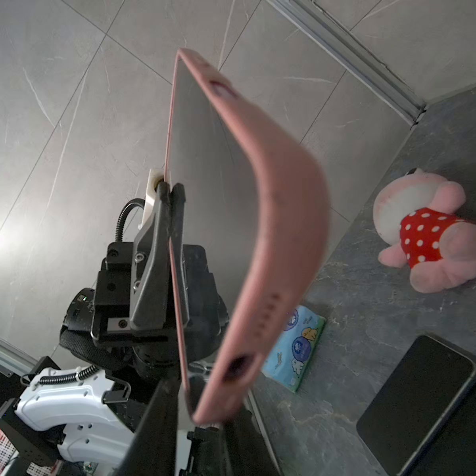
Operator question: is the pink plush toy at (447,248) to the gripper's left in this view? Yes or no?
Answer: No.
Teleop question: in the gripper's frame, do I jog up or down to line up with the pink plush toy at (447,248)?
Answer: down
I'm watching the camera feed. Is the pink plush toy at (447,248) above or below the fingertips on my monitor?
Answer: Above.
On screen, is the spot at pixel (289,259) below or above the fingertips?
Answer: Above.
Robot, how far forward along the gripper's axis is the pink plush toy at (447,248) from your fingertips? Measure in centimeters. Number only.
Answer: 20.5
